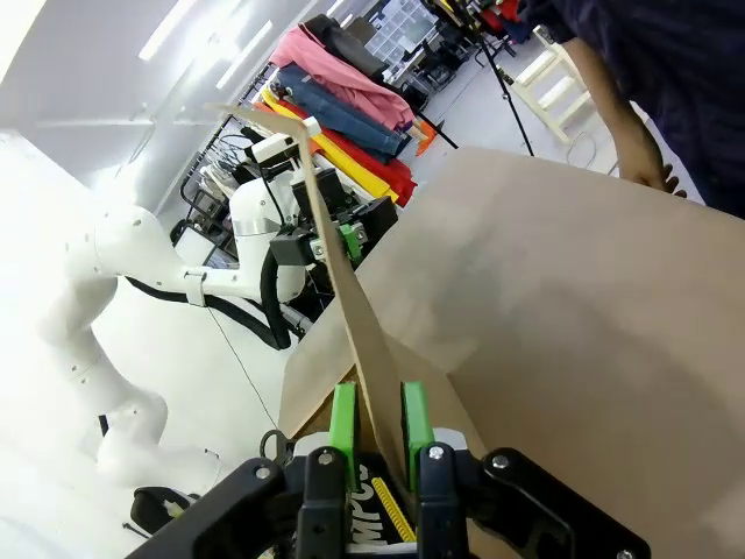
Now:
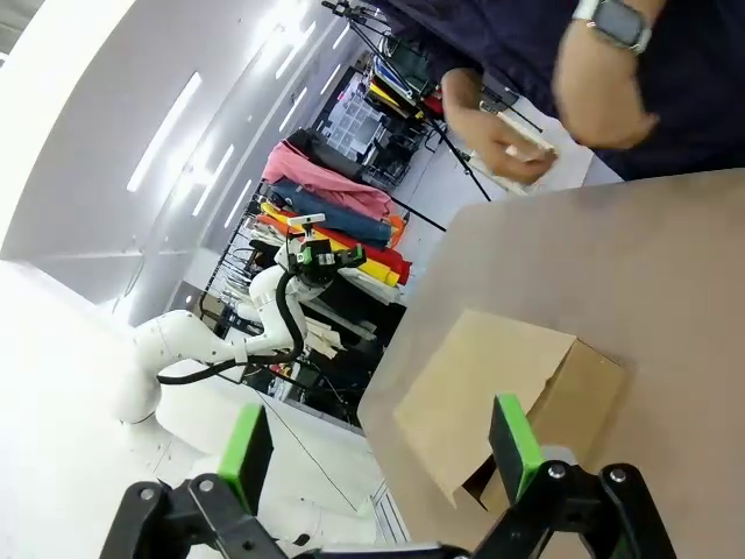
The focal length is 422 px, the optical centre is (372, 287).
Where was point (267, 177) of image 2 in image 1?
[274, 61]
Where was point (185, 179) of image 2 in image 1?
[211, 50]
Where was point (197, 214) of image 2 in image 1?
[221, 87]
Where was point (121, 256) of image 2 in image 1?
[127, 124]
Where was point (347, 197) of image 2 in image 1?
[359, 96]
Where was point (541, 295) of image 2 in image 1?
[499, 336]
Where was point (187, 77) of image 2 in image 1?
out of view
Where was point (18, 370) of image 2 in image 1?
out of view
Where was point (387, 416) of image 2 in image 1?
[299, 390]
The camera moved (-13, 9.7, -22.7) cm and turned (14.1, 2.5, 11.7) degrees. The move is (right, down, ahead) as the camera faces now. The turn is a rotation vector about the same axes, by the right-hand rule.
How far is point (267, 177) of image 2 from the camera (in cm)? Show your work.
In image 1: (274, 61)
Lens distortion: too large to triangulate
Estimated depth ≈ 207.1 cm
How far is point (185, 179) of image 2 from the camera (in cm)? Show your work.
In image 1: (211, 50)
Lens distortion: too large to triangulate
Estimated depth ≈ 406.8 cm
